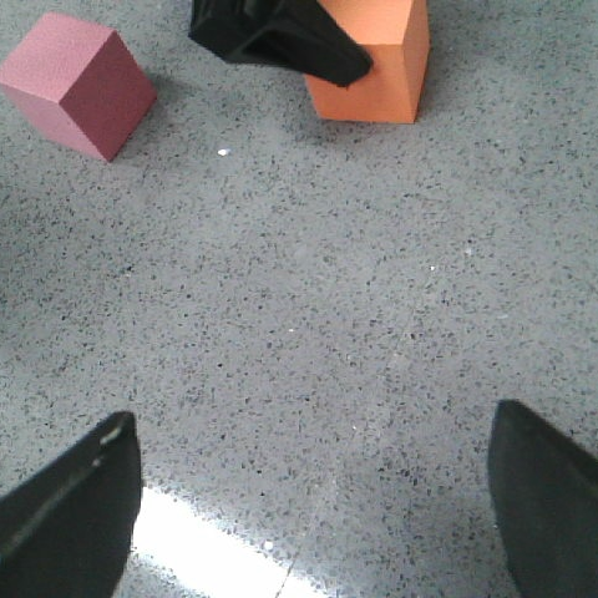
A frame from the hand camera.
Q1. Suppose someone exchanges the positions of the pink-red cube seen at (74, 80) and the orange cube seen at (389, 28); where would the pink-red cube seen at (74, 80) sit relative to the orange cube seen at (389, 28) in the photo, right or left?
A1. right

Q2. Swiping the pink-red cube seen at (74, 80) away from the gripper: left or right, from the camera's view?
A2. left

